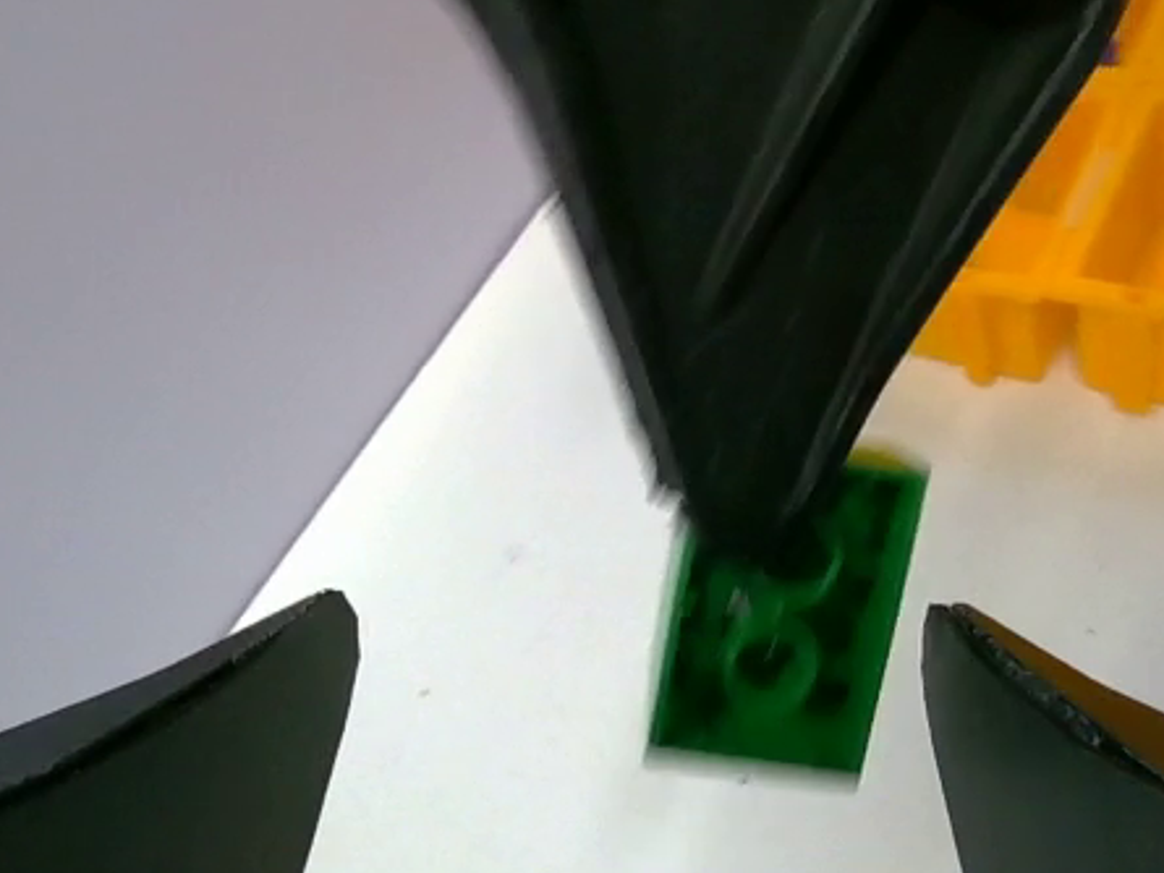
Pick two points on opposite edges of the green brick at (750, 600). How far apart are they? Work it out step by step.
Physical size ≈ 3.2 cm
Edges: (671, 589), (896, 621)
Size in the image = √((896 − 671)² + (621 − 589)²) = 227 px
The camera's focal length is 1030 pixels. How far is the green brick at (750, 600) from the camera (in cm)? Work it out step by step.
Depth = focal length × physical size / size in the image = 1030 × 3.2 / 227 = 14.5 cm
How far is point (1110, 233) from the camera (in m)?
0.42
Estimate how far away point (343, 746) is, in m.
0.52
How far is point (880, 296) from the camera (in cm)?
12.5
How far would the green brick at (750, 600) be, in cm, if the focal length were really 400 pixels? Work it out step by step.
Depth = focal length × physical size / size in the image = 400 × 3.2 / 227 = 5.6 cm
